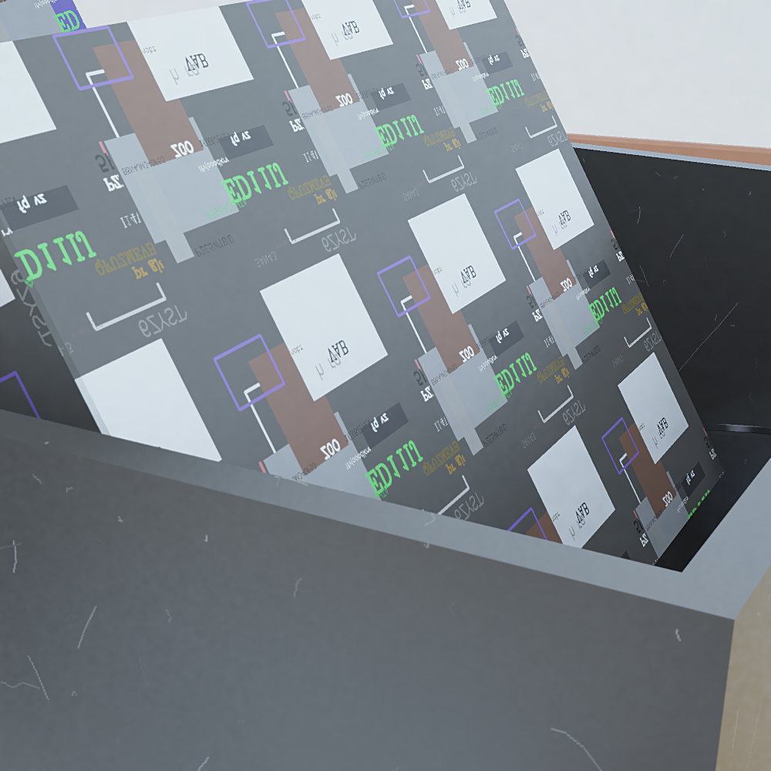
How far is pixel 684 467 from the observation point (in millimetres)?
414

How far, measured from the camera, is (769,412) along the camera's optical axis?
1.522ft

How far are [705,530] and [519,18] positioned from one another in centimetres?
338.0

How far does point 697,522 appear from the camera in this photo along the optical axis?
19.09 inches

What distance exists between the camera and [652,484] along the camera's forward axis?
1.294ft

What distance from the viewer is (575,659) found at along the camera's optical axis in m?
0.180

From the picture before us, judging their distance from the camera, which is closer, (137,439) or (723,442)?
(137,439)

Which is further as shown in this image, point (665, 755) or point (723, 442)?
point (723, 442)

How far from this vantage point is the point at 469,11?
0.402 m

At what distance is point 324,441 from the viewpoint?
28.7 centimetres

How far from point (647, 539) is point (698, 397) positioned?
4.08 inches

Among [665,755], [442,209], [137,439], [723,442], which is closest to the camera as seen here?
[665,755]

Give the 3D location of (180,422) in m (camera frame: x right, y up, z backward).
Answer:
(-0.035, -0.006, -0.256)

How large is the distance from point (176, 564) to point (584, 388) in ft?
0.639

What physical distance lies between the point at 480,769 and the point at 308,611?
3.0 centimetres

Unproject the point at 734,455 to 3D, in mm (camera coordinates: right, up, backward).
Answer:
(110, -22, -473)

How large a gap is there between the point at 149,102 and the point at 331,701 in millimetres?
129

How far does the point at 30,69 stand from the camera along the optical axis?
0.838 feet

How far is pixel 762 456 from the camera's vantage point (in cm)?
46.9

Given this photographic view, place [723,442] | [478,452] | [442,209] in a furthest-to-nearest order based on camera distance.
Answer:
[723,442] → [442,209] → [478,452]

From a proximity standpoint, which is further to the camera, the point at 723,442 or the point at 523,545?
the point at 723,442

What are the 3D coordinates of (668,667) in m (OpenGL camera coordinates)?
(0.033, -0.033, -0.174)

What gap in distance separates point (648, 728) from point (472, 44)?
255 millimetres
